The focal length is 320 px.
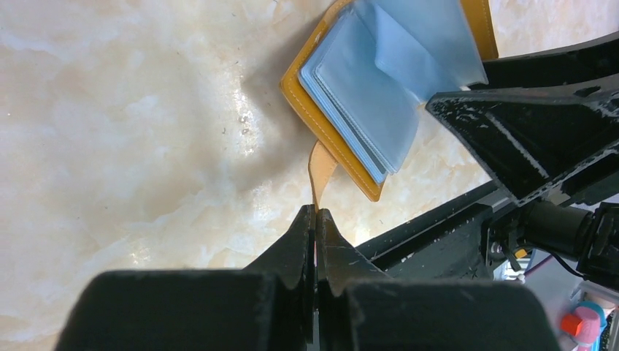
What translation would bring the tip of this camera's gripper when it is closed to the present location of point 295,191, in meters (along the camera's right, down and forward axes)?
(-0.012, -0.009, 0.056)

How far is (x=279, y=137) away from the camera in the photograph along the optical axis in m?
0.191

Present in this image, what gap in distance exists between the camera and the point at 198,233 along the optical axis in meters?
0.175

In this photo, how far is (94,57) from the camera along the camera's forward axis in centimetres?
13.3

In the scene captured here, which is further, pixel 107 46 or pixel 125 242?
pixel 125 242

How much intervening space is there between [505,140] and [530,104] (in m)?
0.024

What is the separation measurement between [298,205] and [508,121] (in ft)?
0.431

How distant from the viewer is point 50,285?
0.141 meters

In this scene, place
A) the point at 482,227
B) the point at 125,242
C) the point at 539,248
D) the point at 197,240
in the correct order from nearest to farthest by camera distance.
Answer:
the point at 125,242, the point at 197,240, the point at 482,227, the point at 539,248

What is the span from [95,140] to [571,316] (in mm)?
829

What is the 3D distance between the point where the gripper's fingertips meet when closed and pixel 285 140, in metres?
0.062

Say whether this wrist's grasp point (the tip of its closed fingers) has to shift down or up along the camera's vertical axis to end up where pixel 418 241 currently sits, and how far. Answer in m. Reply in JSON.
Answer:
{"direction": "down", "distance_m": 0.043}

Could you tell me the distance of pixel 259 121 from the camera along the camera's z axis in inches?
7.12

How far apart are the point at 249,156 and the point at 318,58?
0.218 feet

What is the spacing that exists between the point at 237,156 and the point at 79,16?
0.091 metres

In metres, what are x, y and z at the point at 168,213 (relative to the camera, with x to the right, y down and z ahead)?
(-0.076, 0.020, 0.164)

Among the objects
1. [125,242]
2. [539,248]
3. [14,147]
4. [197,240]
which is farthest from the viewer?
[539,248]

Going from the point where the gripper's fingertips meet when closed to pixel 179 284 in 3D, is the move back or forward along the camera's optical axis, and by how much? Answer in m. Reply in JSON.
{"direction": "back", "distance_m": 0.116}

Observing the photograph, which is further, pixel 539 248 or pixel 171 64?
pixel 539 248

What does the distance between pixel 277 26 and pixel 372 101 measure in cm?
6.9

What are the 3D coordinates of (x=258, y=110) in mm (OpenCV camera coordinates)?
(-32, -37, 179)

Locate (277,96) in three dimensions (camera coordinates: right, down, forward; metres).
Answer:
(-0.022, -0.046, 0.183)

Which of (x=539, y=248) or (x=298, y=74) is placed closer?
(x=298, y=74)

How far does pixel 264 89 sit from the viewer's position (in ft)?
0.585

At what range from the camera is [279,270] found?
77 millimetres

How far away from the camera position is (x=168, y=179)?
0.160m

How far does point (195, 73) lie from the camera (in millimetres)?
156
